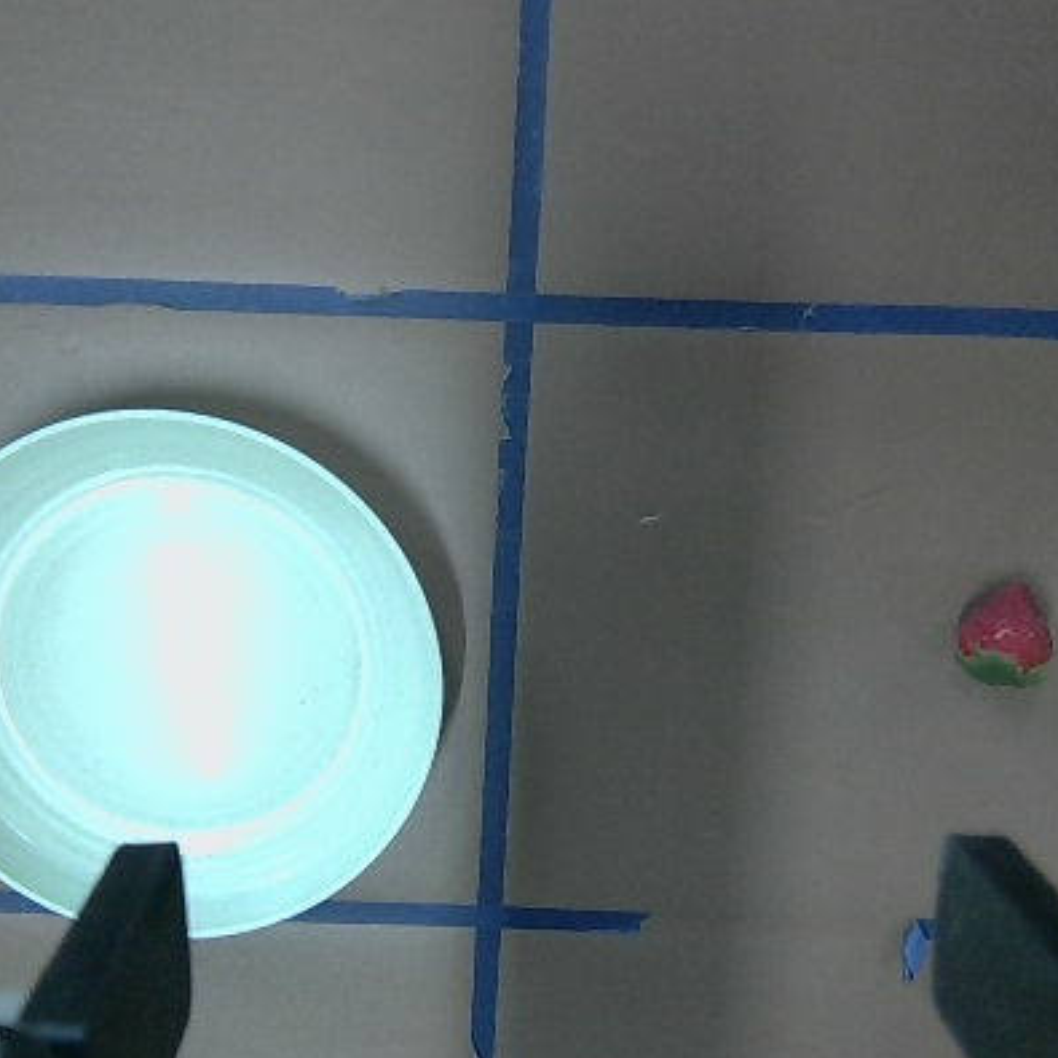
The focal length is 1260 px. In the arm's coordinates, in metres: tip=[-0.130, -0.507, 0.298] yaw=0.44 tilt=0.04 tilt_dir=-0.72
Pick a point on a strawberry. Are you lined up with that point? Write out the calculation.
Strawberry: pixel (1003, 636)
Where the gripper would land: (505, 478)
Error right in the image ≈ 0.172 m
Error up in the image ≈ -0.055 m
Image right, in the arm's axes = (cos(yaw), sin(yaw)) = (cos(0.44), sin(0.44)) = (0.905, 0.426)
Image up, in the arm's axes = (-sin(yaw), cos(yaw)) = (-0.426, 0.905)
Move = error right × image right + error up × image up = 0.172 × (0.905, 0.426) + (-0.055) × (-0.426, 0.905) = (0.179, 0.023) m
Target = tip + move = (-0.130, -0.507) + (0.179, 0.023) = (0.049, -0.484) m
Length of the move = √(0.179² + 0.023²) = 0.180 m
Lined up (within 0.02 m)? 0.180 ≥ 0.02, so no
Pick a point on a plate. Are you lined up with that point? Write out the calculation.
Plate: pixel (159, 630)
Where the gripper would land: (505, 478)
Error right in the image ≈ -0.127 m
Error up in the image ≈ -0.053 m
Image right, in the arm's axes = (cos(yaw), sin(yaw)) = (cos(0.44), sin(0.44)) = (0.905, 0.426)
Image up, in the arm's axes = (-sin(yaw), cos(yaw)) = (-0.426, 0.905)
Move = error right × image right + error up × image up = -0.127 × (0.905, 0.426) + (-0.053) × (-0.426, 0.905) = (-0.092, -0.102) m
Target = tip + move = (-0.130, -0.507) + (-0.092, -0.102) = (-0.222, -0.609) m
Length of the move = √((-0.092)² + (-0.102)²) = 0.137 m
Lined up (within 0.02 m)? 0.137 ≥ 0.02, so no
